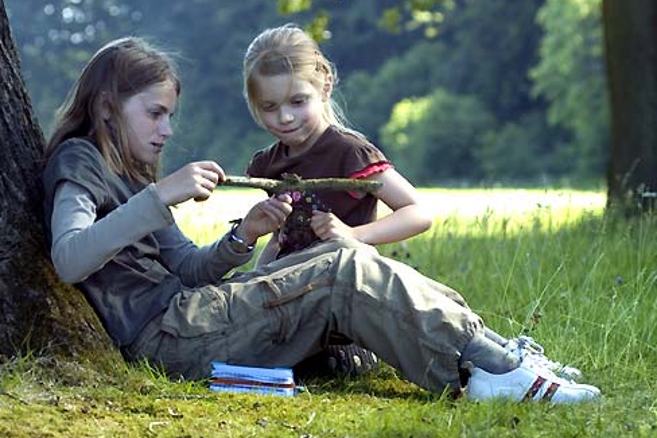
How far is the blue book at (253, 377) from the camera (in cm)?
886.7
